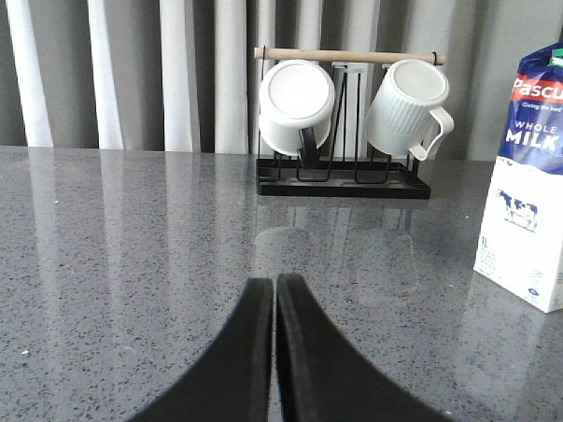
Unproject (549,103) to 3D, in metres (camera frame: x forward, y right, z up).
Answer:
(0.336, 0.197, 0.080)

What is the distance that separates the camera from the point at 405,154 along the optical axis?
1.982ft

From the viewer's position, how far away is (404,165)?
68.9 cm

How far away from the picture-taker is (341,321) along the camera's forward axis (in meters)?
0.34

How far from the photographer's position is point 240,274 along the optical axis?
0.40 meters

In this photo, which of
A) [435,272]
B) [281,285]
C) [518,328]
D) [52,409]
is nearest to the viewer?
[281,285]

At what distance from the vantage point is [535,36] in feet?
2.40

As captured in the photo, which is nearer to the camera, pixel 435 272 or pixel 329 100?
pixel 435 272

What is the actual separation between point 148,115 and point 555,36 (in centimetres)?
68.0

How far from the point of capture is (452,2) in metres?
0.70

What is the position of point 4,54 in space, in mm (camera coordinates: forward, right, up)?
(747, -454, 256)

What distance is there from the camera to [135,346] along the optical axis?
11.94 inches

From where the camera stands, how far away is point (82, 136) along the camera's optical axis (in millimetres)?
783

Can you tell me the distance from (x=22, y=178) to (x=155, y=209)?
21.3cm

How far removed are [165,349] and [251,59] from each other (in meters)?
0.56

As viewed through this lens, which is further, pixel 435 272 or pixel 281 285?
pixel 435 272

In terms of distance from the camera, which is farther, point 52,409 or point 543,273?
point 543,273

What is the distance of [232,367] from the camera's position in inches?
2.93

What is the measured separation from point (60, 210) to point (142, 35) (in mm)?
359

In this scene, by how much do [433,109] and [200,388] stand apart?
520 mm

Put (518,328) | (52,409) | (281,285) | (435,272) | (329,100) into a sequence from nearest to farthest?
(281,285)
(52,409)
(518,328)
(435,272)
(329,100)

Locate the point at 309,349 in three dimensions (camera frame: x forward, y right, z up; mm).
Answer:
(79, 5, -24)
